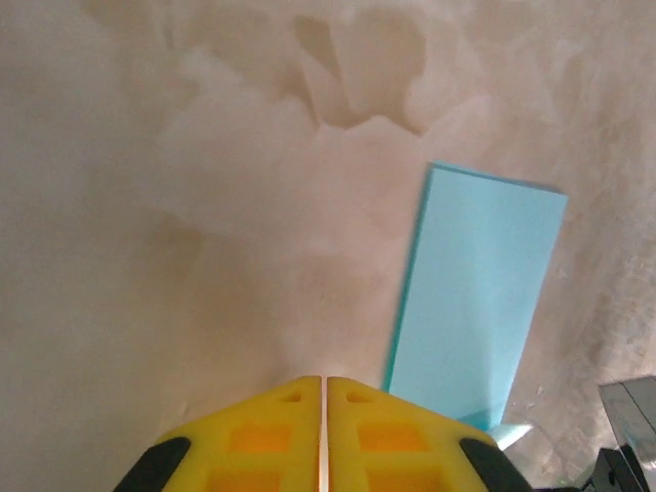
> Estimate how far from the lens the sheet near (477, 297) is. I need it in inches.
It's about 5.9 in away.
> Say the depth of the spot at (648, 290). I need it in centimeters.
Close to 33.2 cm.
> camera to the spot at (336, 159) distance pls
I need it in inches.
That's 3.6 in.
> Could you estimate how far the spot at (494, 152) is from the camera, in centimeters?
13.2 cm from the camera.
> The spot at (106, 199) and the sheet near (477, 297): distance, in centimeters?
Close to 12.9 cm.
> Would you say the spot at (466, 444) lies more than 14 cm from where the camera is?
no
